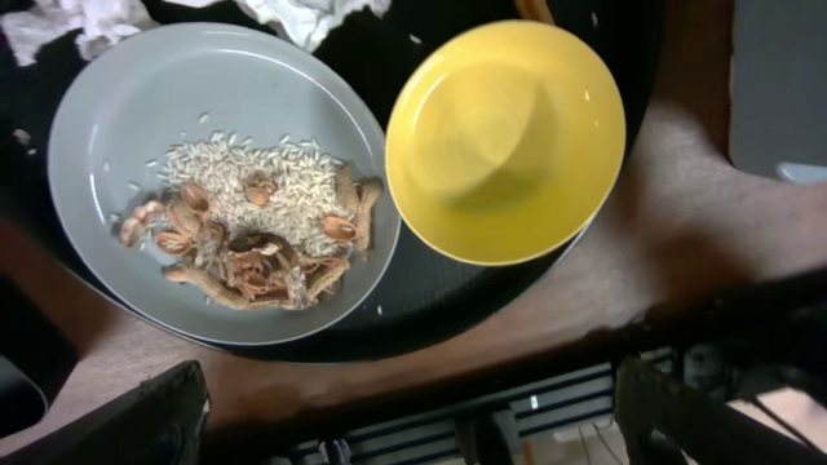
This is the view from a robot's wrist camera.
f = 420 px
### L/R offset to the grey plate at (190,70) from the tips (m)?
left 0.114 metres

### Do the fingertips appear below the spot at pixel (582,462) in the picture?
no

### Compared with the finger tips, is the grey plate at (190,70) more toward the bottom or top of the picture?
top

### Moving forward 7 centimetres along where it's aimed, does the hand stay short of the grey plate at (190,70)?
yes

